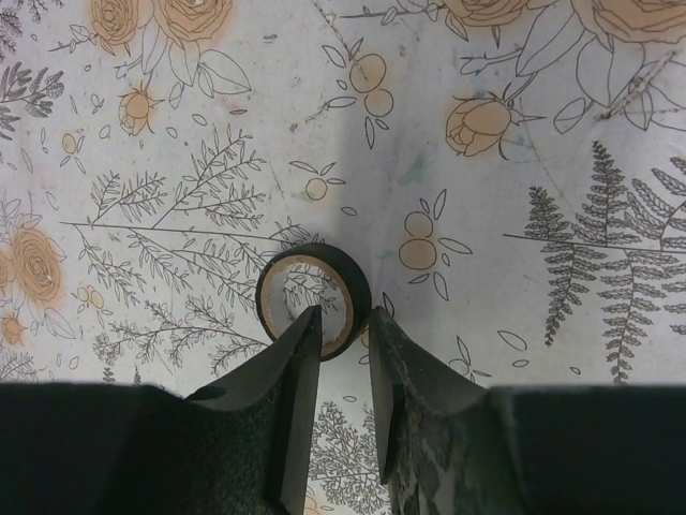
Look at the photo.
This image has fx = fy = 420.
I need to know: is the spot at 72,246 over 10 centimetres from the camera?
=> yes
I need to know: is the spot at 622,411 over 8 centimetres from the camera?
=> no
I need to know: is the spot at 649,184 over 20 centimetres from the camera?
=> no
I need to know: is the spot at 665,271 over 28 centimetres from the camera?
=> no
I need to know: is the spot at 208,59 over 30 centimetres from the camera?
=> no
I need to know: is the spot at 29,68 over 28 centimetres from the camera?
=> no
